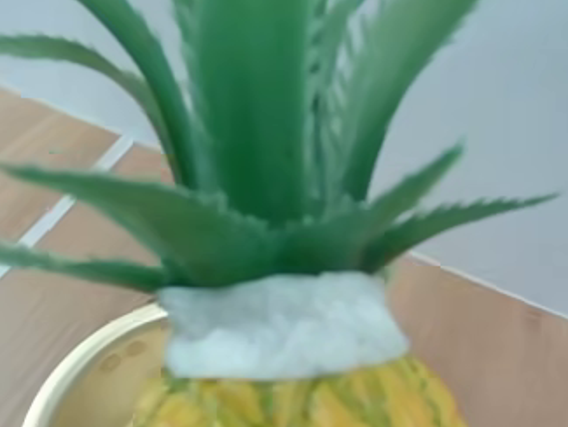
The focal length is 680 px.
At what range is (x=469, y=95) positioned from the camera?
34.5cm

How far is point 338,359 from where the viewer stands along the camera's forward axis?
0.286 ft

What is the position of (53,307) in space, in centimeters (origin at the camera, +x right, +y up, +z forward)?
(-15.2, -6.4, 47.5)

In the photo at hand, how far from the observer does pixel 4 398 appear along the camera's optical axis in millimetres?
430

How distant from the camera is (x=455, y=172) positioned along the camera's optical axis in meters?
0.39

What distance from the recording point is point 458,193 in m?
0.40

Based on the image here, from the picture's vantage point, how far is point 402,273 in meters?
0.47

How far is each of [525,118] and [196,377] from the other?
28.8cm

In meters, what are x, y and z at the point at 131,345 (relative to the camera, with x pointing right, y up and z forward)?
(-0.079, -0.070, 0.368)

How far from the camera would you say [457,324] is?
0.44 m

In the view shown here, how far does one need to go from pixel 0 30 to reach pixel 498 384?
41.0cm

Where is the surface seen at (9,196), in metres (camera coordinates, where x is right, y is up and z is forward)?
(-0.203, 0.010, 0.548)

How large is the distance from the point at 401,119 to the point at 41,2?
243 mm

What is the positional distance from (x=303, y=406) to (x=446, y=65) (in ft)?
0.94

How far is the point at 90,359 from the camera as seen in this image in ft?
1.18

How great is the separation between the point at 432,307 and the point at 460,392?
66 mm

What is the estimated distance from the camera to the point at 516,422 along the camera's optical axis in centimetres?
39.0
